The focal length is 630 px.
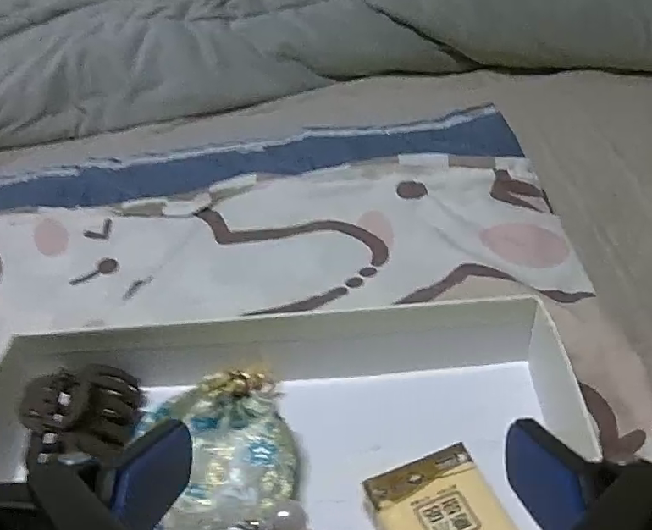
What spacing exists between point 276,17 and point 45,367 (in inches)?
18.18

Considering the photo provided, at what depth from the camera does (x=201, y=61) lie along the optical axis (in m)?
0.651

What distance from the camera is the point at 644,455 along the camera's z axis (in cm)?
26.6

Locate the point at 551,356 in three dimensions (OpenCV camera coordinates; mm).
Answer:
(115, 47, 306)

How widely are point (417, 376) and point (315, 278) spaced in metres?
0.110

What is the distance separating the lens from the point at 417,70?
68.1 cm

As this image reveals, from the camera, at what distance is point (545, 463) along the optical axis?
0.108 meters

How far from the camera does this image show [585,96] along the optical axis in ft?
2.034

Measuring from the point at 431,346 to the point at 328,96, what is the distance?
15.34 inches

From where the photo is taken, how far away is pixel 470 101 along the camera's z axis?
0.622m

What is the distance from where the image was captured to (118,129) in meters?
0.656

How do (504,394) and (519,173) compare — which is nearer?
(504,394)

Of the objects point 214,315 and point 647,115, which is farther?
point 647,115

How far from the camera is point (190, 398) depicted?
324 millimetres

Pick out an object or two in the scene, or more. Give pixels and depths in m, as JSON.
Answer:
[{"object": "packet", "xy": [446, 519], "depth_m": 0.253}]

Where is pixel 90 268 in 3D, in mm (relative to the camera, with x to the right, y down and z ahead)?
(-179, 2, 457)

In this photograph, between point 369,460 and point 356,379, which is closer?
point 369,460

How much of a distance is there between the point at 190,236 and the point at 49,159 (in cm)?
26.0
